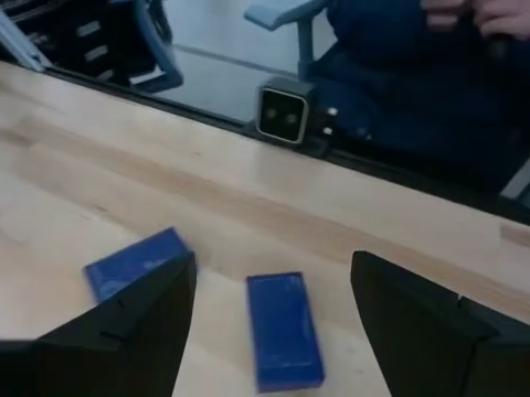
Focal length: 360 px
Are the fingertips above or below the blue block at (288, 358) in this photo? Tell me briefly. The fingertips appear above the blue block at (288, 358) in the photo.
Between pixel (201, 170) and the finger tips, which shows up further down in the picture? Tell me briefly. The finger tips are further down in the picture.
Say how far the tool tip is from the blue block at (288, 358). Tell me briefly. About 92 millimetres straight-line.
